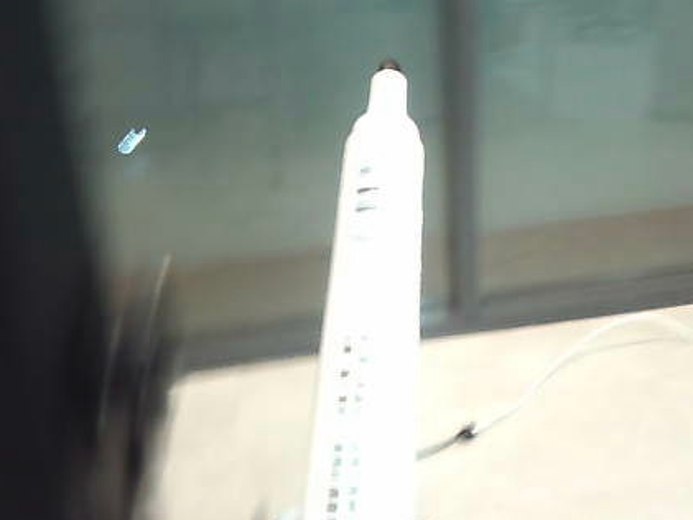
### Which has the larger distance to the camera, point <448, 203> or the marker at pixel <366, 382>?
point <448, 203>

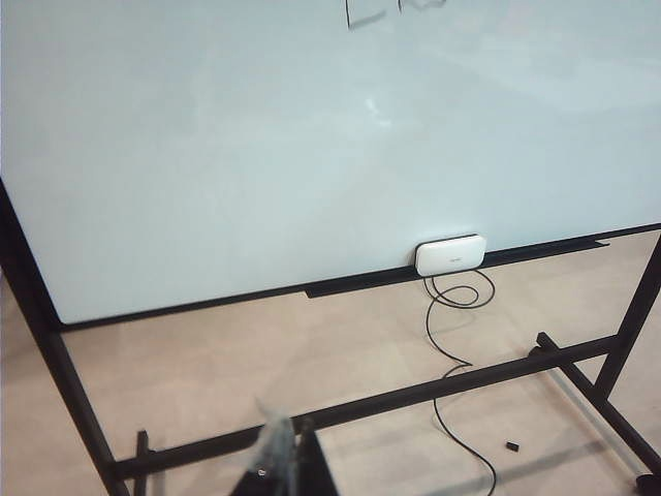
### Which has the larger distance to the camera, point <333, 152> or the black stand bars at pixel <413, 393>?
the black stand bars at pixel <413, 393>

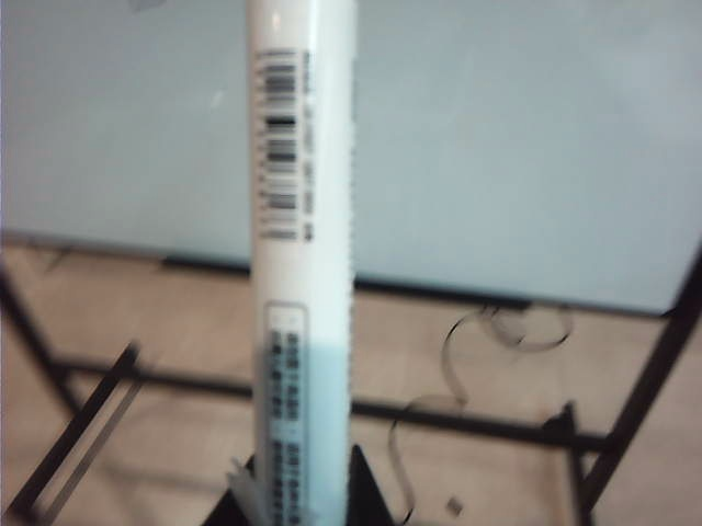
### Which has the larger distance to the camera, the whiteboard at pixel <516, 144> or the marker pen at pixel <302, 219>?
the whiteboard

